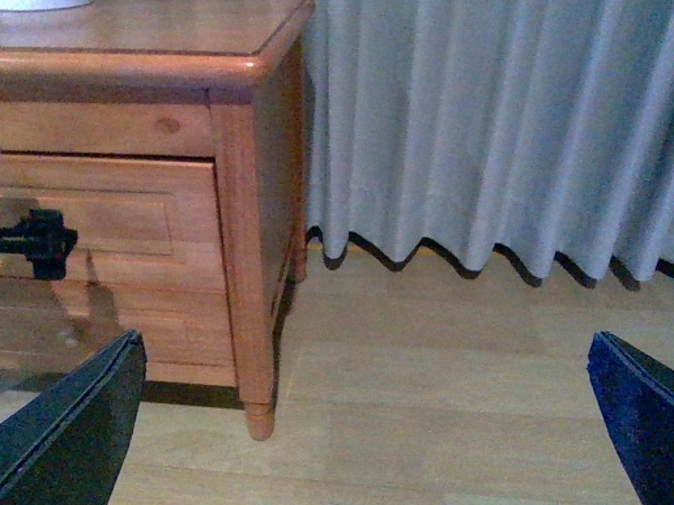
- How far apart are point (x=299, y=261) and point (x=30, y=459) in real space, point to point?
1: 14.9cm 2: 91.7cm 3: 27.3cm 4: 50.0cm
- 2
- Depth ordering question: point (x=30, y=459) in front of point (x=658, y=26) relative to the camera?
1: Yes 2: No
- 1
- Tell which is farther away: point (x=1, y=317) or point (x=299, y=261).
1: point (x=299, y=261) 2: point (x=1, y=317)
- 1
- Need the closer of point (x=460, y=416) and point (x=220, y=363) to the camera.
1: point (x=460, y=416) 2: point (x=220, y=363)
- 2
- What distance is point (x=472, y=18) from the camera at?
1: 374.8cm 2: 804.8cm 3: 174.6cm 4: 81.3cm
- 4
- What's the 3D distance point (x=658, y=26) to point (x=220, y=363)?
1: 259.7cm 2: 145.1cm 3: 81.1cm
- 3
